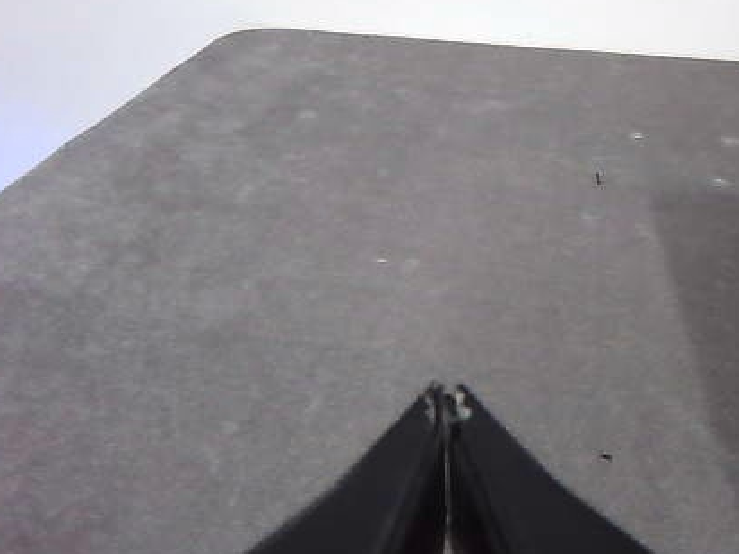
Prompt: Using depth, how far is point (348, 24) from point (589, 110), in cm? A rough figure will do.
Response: About 26 centimeters apart.

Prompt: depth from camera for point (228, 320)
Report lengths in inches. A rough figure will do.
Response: Somewhere near 14 inches.

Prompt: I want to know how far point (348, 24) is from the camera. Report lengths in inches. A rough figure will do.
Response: It's 29 inches away.

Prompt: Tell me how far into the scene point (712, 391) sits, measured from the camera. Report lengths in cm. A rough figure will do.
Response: I'd estimate 32 centimeters.

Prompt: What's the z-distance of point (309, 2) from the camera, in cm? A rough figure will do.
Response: Point (309, 2) sits about 73 centimeters away.

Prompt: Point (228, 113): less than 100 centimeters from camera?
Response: Yep.

